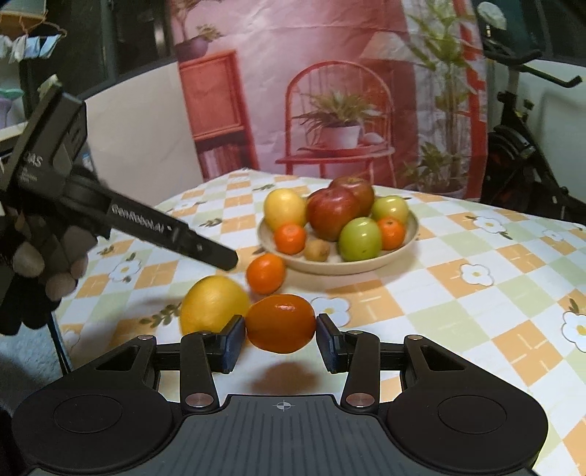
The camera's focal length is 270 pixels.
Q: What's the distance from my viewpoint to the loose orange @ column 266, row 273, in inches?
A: I'd say 9.8 in.
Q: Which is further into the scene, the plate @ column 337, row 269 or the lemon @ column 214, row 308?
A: The plate is the more distant one.
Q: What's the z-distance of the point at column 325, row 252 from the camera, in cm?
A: Depth: 27.5 cm.
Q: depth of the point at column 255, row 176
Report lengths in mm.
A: Roughly 654 mm from the viewpoint.
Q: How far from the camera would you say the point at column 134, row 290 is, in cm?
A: I'd estimate 29.9 cm.
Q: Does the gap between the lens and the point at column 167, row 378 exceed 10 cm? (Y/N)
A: Y.
